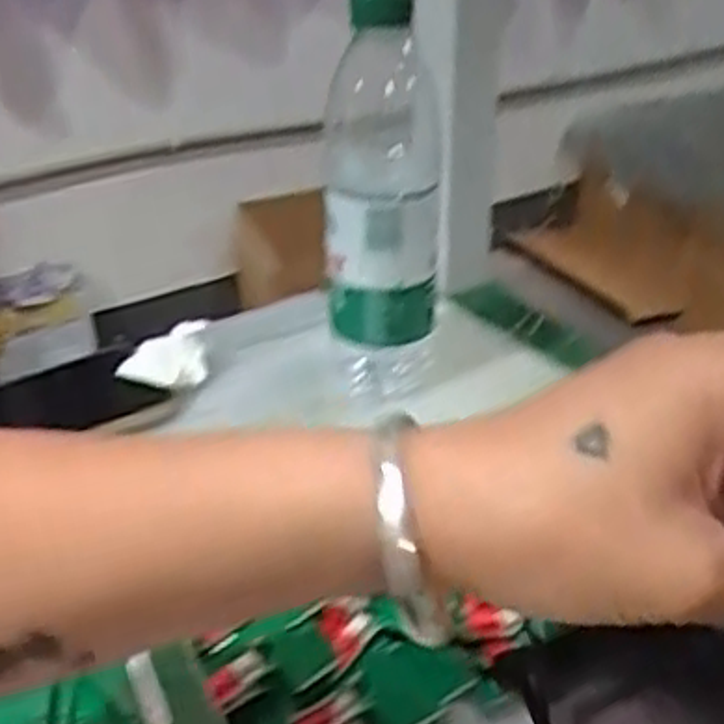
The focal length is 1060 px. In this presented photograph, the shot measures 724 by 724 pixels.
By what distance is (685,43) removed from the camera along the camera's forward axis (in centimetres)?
264.5

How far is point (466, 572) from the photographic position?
0.786ft

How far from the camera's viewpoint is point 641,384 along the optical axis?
24.9cm

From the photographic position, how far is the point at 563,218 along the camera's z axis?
8.925ft

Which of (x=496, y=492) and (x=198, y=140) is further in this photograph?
(x=198, y=140)

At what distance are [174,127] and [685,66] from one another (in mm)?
1217

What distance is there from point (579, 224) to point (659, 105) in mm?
370

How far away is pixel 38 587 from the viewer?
0.246 metres

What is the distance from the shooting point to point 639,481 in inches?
9.28

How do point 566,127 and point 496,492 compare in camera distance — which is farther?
point 566,127

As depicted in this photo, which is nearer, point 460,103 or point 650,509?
point 650,509

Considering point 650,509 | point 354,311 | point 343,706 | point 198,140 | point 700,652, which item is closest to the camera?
point 650,509

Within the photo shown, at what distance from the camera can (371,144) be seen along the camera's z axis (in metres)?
0.585

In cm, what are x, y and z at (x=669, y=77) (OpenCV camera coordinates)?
(70.7, -65.5, 244.0)

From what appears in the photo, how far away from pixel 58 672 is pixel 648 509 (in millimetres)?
147

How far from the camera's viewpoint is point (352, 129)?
0.575 meters

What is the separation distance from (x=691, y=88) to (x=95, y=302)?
1430 millimetres

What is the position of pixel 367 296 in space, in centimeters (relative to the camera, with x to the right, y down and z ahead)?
(0.3, -3.6, 58.6)

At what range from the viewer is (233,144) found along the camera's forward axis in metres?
2.081

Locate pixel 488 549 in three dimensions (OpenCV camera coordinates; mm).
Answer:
(28, 42, 236)

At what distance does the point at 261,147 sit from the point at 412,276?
1606 millimetres

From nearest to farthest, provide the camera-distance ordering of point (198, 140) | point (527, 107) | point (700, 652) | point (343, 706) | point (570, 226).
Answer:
1. point (700, 652)
2. point (343, 706)
3. point (198, 140)
4. point (527, 107)
5. point (570, 226)

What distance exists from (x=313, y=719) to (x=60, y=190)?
1.753m
